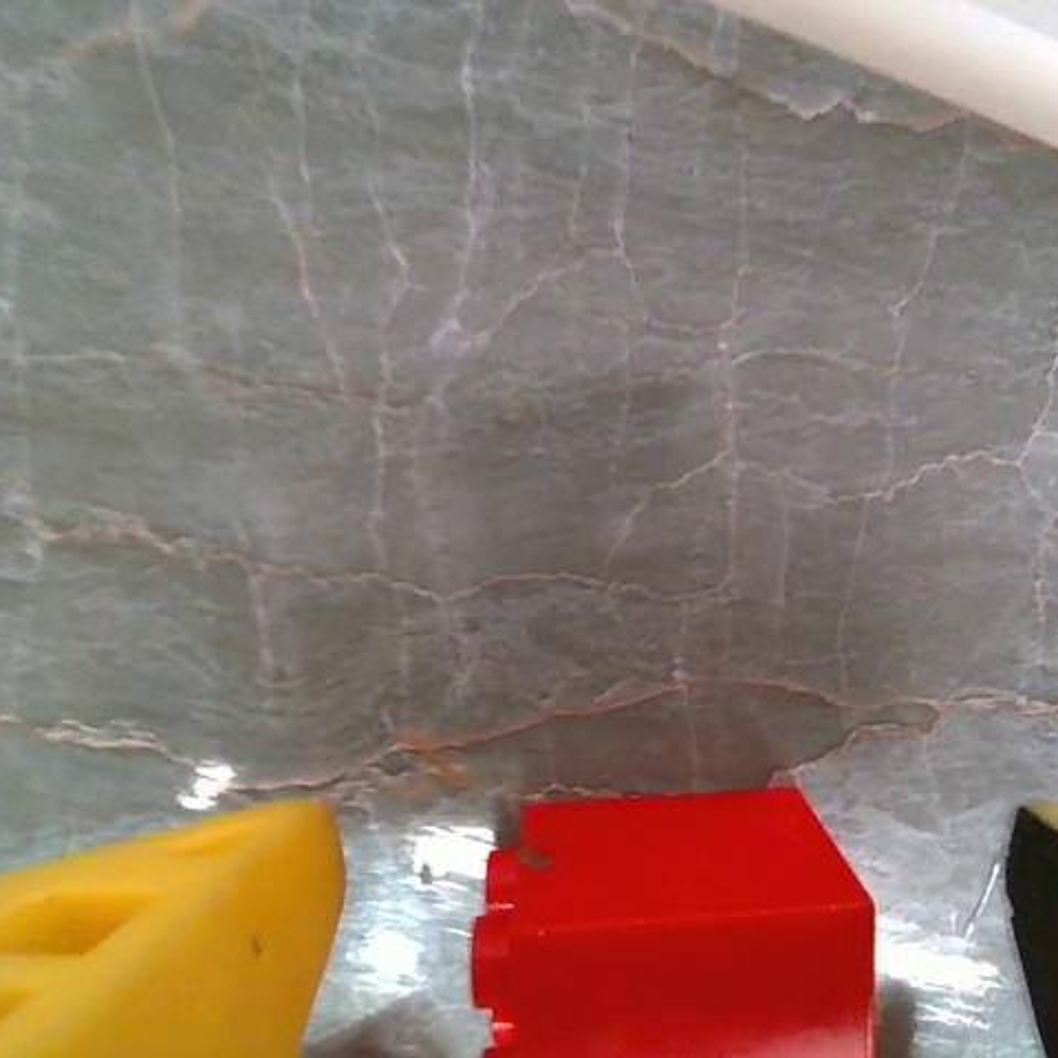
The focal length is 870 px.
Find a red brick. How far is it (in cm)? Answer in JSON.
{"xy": [673, 918], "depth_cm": 8.9}
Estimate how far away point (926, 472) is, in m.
0.118
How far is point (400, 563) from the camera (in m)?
0.113
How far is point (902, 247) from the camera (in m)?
0.115
